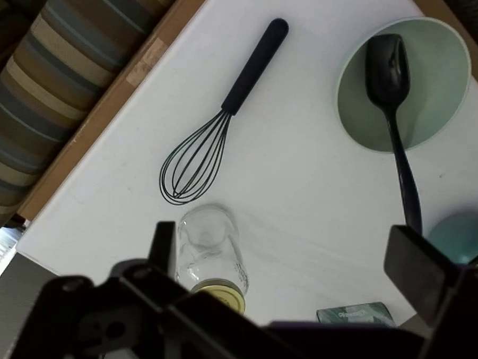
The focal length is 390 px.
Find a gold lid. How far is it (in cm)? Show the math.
Location: (227, 288)
Opposite edges: (200, 282), (244, 301)
Size in the image = √((244 − 200)² + (301 − 282)²) = 48 px
True size ≈ 5.3 cm
Depth = focal length × true size / size in the image = 390 × 5.3 / 48 = 43.1 cm
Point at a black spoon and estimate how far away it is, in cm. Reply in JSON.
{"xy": [388, 76], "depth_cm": 46.0}
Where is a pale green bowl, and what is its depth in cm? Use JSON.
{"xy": [439, 62], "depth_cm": 45.8}
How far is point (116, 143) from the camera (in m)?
0.531
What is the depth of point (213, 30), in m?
0.472
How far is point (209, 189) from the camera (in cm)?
56.7
